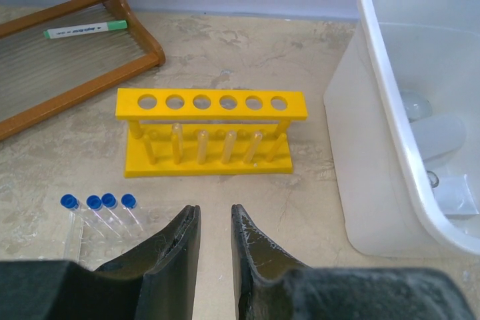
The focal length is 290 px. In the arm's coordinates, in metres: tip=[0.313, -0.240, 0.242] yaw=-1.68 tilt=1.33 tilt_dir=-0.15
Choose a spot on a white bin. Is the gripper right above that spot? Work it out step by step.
White bin: pixel (427, 53)
Spot straight below the gripper: (195, 269)
Offset right in the picture ≈ 0.312 m
Offset up in the picture ≈ 0.284 m
Picture right, in the arm's axes = (cos(yaw), sin(yaw)) = (cos(-1.68), sin(-1.68)) = (-0.109, -0.994)
Picture up, in the arm's axes = (-sin(yaw), cos(yaw)) = (0.994, -0.109)
Move = offset right * picture right + offset up * picture up = 0.312 * (-0.109, -0.994) + 0.284 * (0.994, -0.109) = (0.248, -0.341) m
Target = tip + move = (0.313, -0.240) + (0.248, -0.341) = (0.561, -0.581) m
Distance to move = sqrt(0.248^2 + (-0.341)^2) = 0.422 m
Lined up (within 0.02 m)? 0.422 >= 0.02, so no
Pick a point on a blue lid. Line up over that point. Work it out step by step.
Blue lid: pixel (129, 200)
Spot straight below the gripper: (195, 269)
Offset right in the picture ≈ -0.074 m
Offset up in the picture ≈ 0.055 m
Picture right, in the arm's axes = (cos(yaw), sin(yaw)) = (cos(-1.68), sin(-1.68)) = (-0.109, -0.994)
Picture up, in the arm's axes = (-sin(yaw), cos(yaw)) = (0.994, -0.109)
Move = offset right * picture right + offset up * picture up = -0.074 * (-0.109, -0.994) + 0.055 * (0.994, -0.109) = (0.063, 0.068) m
Target = tip + move = (0.313, -0.240) + (0.063, 0.068) = (0.376, -0.172) m
Distance to move = sqrt(0.063^2 + 0.068^2) = 0.093 m
Lined up before moving (within 0.02 m)? 0.093 >= 0.02, so no
